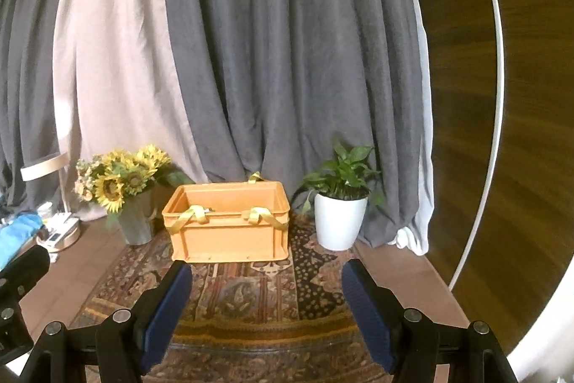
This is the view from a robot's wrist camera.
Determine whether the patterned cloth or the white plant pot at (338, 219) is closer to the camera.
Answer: patterned cloth
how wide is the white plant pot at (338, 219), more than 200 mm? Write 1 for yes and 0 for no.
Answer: 0
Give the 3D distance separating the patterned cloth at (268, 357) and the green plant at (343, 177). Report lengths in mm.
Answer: 414
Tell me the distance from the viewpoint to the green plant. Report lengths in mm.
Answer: 581
